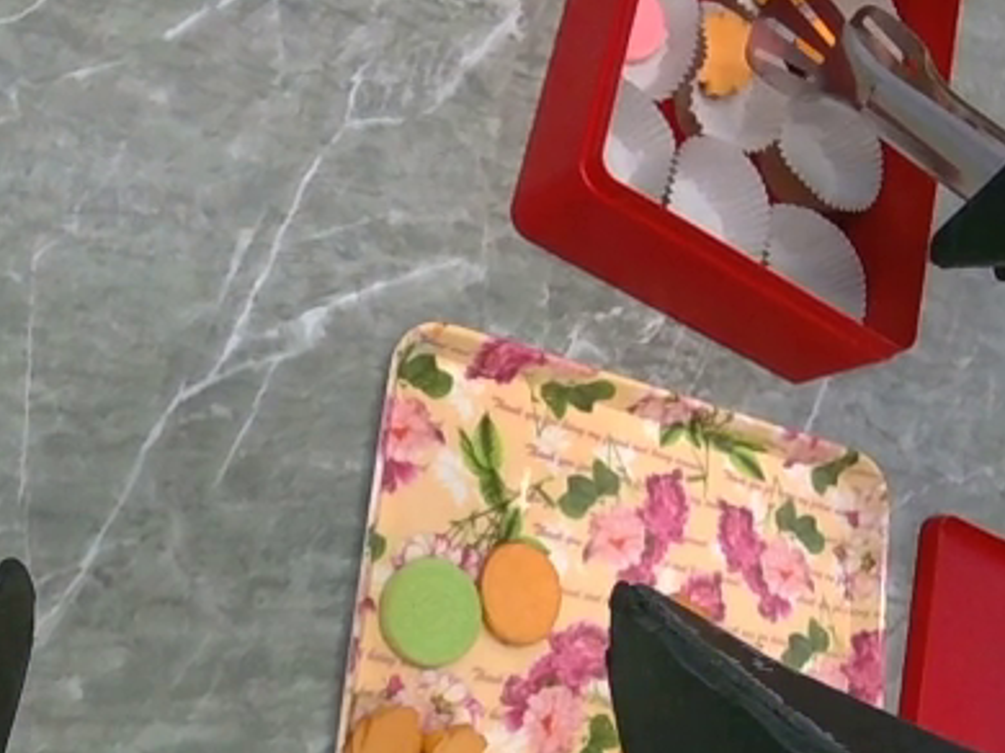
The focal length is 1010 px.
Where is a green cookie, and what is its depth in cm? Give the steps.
Position in the image: (431, 602)
Opposite edges: (430, 558), (430, 666)
Apparent size = 666 - 558 = 108 px
Actual size ≈ 4.4 cm
Distance = focal length · actual size / apparent size = 1010 · 4.4 / 108 = 41.1 cm
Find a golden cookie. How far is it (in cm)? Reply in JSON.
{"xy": [387, 741], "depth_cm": 38.5}
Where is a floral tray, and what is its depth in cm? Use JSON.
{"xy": [753, 522], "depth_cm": 50.3}
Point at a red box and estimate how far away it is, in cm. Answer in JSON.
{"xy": [575, 212], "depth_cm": 43.8}
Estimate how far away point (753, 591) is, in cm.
49.6
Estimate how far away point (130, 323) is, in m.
0.39
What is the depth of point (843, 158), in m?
0.54
